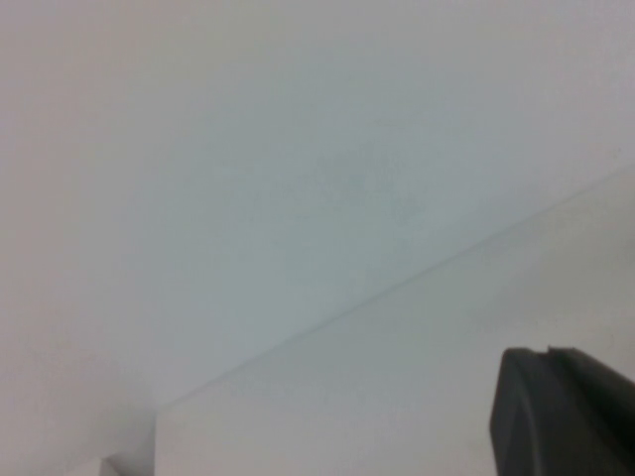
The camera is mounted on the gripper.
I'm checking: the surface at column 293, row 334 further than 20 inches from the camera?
yes
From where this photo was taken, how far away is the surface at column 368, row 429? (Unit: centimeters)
~49.3 centimeters
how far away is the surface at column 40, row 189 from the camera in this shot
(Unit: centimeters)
~50.2 centimeters
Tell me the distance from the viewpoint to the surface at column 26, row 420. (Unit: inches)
~23.9 inches
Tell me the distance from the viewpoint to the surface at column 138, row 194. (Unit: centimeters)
~52.2 centimeters
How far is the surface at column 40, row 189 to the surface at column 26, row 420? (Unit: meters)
~0.252 meters
